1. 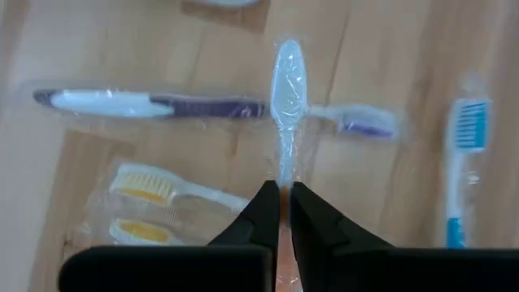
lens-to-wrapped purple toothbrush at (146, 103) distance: 5 in
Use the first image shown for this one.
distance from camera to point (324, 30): 6 in
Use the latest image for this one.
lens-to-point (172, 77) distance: 6 in
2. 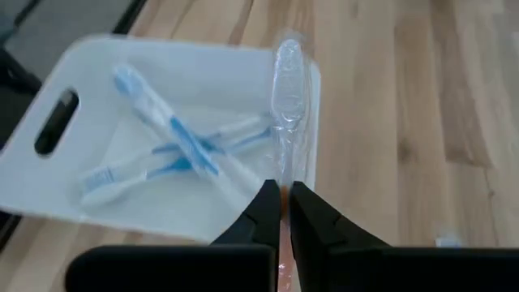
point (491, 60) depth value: 11 in
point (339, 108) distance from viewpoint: 10 in
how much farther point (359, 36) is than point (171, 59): 4 in
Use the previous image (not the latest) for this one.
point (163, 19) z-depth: 6 in
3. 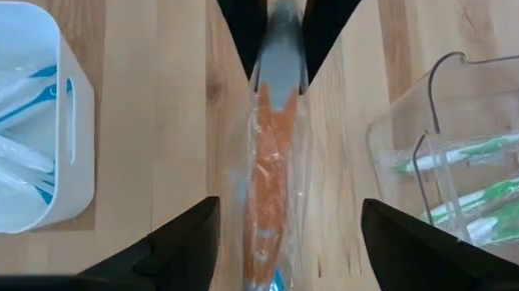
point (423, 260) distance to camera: 3 in
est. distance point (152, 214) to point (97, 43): 6 in
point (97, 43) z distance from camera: 11 in
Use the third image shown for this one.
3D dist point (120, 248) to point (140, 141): 3 in
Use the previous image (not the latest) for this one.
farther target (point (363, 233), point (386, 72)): point (386, 72)
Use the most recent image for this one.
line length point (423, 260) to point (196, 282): 2 in
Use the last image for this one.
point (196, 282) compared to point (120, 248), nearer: point (196, 282)
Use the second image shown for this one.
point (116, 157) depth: 9 in
